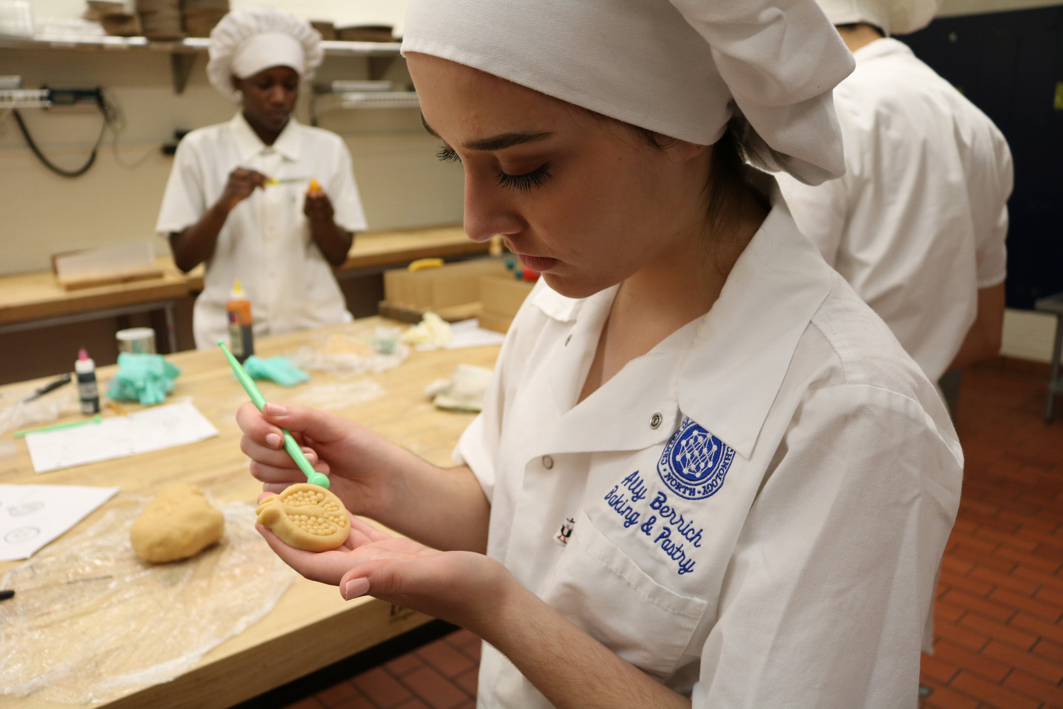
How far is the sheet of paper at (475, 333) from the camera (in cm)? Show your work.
Edge pixels: (448, 344), (504, 339)
Actual span parallel to the image plane ≈ 20.9 cm
Span in the image = √((504 − 448)² + (344 − 339)²) = 56 px
Focal length ≈ 790 px
Distance = focal length × actual span / span in the image = 790 × 20.9 / 56 = 294.8 cm
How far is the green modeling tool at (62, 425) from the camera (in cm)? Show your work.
Edge pixels: (13, 434), (101, 418)
Actual span parallel to the image plane ≈ 23.4 cm
Span in the image = √((101 − 13)² + (434 − 418)²) = 89 px
Distance = focal length × actual span / span in the image = 790 × 23.4 / 89 = 207.7 cm
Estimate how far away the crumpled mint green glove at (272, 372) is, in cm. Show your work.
Edge pixels: (243, 363), (309, 377)
Actual span parallel to the image plane ≈ 21.0 cm
Span in the image = √((309 − 243)² + (377 − 363)²) = 67 px
Distance = focal length × actual span / span in the image = 790 × 21.0 / 67 = 247.6 cm
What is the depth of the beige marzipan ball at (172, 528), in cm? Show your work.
Edge pixels: (131, 528), (224, 528)
Actual span parallel to the image plane ≈ 16.4 cm
Span in the image = 224 − 131 = 93 px
Distance = focal length × actual span / span in the image = 790 × 16.4 / 93 = 139.3 cm
